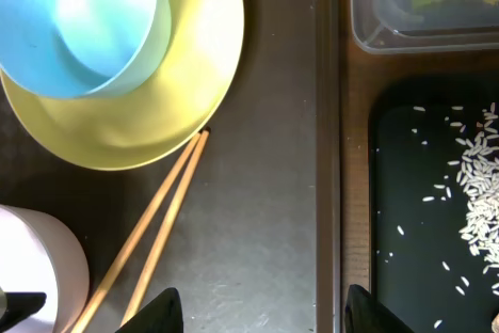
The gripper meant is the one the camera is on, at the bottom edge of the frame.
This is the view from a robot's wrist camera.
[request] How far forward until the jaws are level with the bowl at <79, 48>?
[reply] 20.4 cm
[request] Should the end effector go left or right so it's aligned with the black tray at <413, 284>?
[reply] Right
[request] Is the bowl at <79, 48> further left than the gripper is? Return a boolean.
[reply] True
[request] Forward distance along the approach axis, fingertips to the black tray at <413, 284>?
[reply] 10.3 cm
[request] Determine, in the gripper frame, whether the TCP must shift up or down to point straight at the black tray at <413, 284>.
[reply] Down
